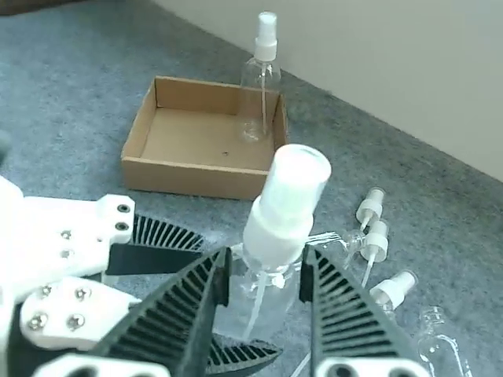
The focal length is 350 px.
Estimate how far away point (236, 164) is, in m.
0.387
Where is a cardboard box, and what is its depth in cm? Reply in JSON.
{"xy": [184, 148], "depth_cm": 39.4}
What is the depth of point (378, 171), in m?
0.415
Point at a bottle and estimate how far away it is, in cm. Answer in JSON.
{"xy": [261, 75], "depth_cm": 36.5}
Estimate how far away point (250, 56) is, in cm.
57.1
